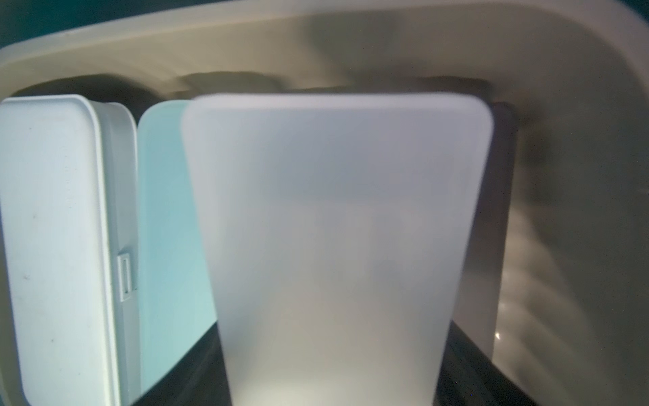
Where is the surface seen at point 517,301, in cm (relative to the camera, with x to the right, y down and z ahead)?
(9.6, 4.8, 11.2)

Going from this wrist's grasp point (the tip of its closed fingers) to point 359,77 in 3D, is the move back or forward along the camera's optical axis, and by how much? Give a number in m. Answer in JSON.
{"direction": "forward", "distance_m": 0.028}

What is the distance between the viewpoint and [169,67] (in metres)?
0.133

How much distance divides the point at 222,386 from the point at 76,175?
13.8 cm

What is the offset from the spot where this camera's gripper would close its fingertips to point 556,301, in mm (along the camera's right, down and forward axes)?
(98, -8, 6)

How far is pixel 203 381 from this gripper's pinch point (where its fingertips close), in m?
0.050

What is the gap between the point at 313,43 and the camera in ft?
0.346

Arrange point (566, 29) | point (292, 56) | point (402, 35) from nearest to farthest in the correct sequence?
1. point (566, 29)
2. point (402, 35)
3. point (292, 56)

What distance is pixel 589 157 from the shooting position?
0.267 feet

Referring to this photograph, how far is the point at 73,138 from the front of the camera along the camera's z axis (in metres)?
0.124

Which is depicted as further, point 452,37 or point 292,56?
point 292,56

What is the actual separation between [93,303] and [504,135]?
9.11 inches

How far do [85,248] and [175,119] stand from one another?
0.087 m

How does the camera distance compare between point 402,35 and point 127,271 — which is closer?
point 402,35

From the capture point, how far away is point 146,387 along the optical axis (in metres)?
0.143

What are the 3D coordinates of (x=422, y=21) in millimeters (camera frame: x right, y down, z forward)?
(37, -61, 84)

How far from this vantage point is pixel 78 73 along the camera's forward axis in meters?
0.142

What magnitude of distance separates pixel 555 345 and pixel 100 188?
235 millimetres

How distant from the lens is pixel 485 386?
63mm

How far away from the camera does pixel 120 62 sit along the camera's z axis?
13.2 centimetres

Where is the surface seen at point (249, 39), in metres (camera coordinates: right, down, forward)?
(-0.035, -0.070, 0.108)

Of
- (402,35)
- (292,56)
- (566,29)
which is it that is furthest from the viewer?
(292,56)

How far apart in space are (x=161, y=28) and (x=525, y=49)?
0.508ft

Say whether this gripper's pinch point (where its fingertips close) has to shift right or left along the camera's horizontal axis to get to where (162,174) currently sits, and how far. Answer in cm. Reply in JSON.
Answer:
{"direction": "left", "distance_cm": 9.3}

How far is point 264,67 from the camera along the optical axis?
12.6cm

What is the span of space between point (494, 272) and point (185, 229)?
157 mm

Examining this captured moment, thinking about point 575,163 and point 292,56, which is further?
point 292,56
